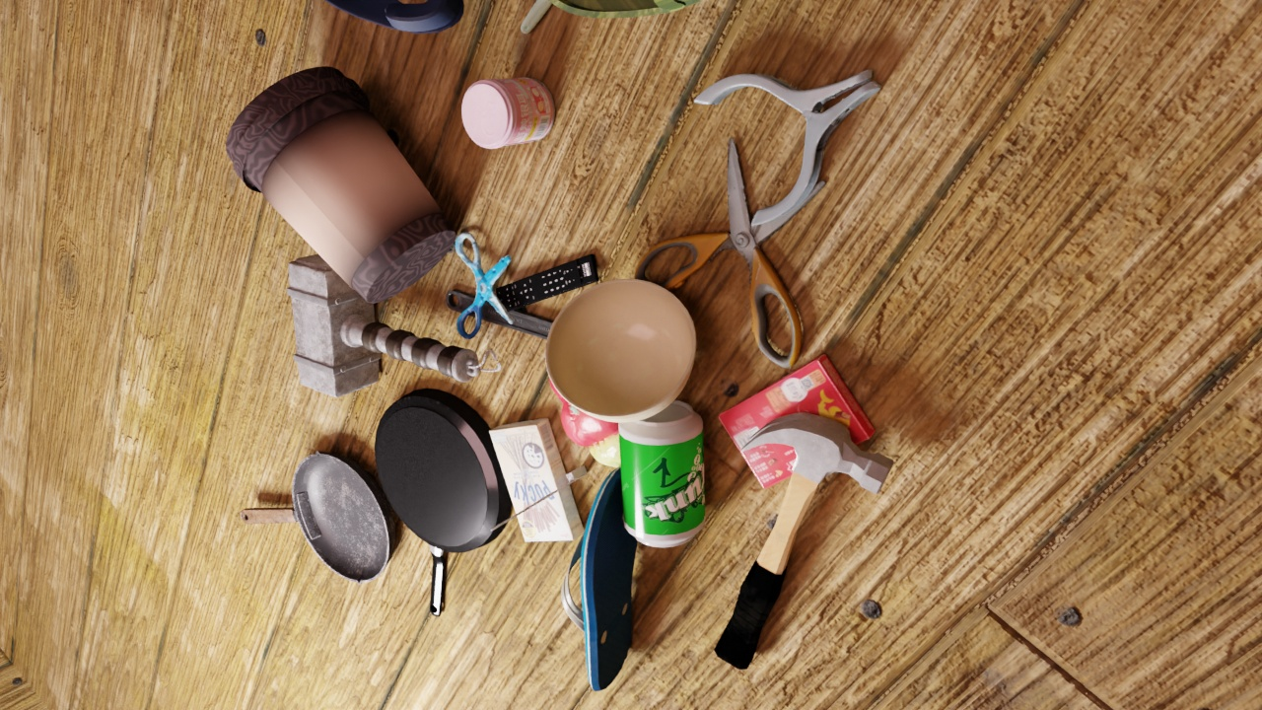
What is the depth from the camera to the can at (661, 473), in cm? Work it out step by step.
Edge pixels: (673, 401), (678, 546)
Physical span across the line of sight: about 15.2 cm
Apparent span = sqrt((678 - 673)^2 + (546 - 401)^2) = 145 px
Focal length: about 900 px
Distance = focal length * physical span / apparent span = 900 * 15.2 / 145 = 94.3 cm
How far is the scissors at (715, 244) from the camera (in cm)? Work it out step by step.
Edge pixels: (649, 250), (797, 361)
Physical span across the line of sight: about 17.8 cm
Apparent span = sqrt((797 - 649)^2 + (361 - 250)^2) = 185 px
Distance = focal length * physical span / apparent span = 900 * 17.8 / 185 = 86.6 cm
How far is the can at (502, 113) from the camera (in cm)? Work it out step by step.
Edge pixels: (460, 113), (555, 113)
Physical span across the line of sight: about 9.8 cm
Apparent span = 555 - 460 = 95 px
Distance = focal length * physical span / apparent span = 900 * 9.8 / 95 = 92.8 cm
